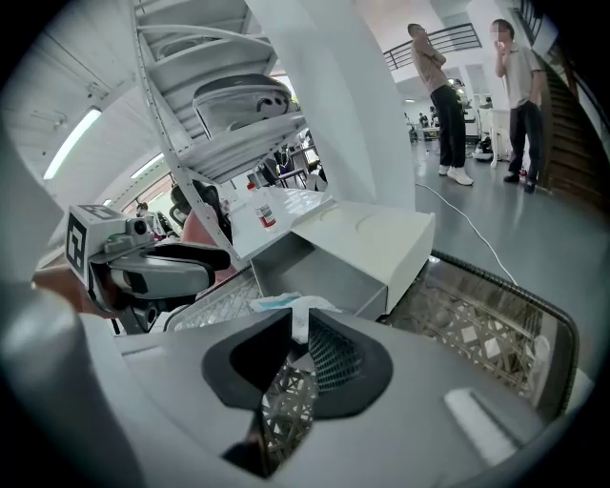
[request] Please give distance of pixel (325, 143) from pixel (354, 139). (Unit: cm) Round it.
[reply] Just about 12 centimetres.
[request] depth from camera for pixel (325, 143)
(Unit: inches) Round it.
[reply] Maybe 16 inches.
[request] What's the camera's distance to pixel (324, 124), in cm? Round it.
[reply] Around 35 centimetres.
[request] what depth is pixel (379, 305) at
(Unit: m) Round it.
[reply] That's 0.15 metres.
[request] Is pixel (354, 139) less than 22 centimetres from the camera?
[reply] no
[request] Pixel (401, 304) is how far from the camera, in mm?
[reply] 177 millimetres, roughly.
